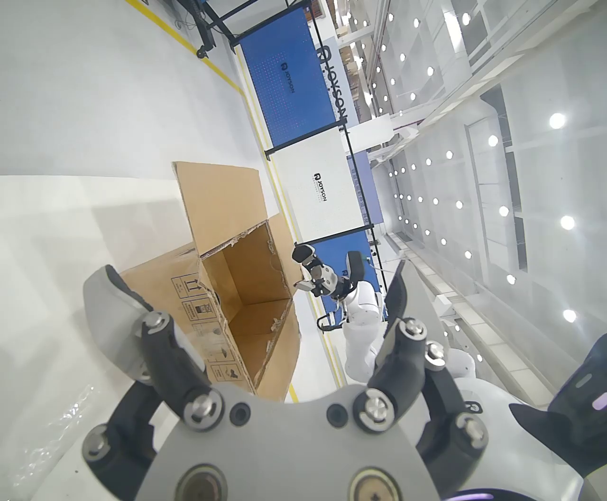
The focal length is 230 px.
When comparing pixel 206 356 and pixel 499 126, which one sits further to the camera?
pixel 499 126

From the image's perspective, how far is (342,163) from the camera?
9.868 feet

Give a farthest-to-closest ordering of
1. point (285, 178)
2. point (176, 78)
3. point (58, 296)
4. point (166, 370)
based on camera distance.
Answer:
point (285, 178) > point (176, 78) > point (58, 296) > point (166, 370)

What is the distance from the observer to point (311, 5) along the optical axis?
2643 millimetres

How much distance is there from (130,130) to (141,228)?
112.8 cm

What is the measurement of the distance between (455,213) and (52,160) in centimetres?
700.1

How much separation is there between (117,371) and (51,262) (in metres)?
0.171

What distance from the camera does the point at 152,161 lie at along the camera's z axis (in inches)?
49.45

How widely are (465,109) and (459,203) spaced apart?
79.75 inches

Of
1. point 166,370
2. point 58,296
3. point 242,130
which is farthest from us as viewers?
point 242,130

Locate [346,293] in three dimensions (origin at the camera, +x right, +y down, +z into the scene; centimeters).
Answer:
(14.4, 10.0, 57.6)

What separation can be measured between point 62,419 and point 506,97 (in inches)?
235.18

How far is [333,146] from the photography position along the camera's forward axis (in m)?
2.979

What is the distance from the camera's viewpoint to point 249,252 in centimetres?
60.6

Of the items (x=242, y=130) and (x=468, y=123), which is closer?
(x=242, y=130)

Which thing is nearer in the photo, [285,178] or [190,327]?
[190,327]

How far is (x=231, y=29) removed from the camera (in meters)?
2.718

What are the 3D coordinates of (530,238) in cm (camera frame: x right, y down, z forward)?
(431.1, -29.1, 378.7)

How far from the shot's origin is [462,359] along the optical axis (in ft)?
1.945

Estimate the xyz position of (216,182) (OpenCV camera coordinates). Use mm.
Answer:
(-111, -109, 342)

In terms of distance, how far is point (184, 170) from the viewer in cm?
27.4

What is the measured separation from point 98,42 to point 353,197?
2.773 m

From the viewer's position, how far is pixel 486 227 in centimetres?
479.2
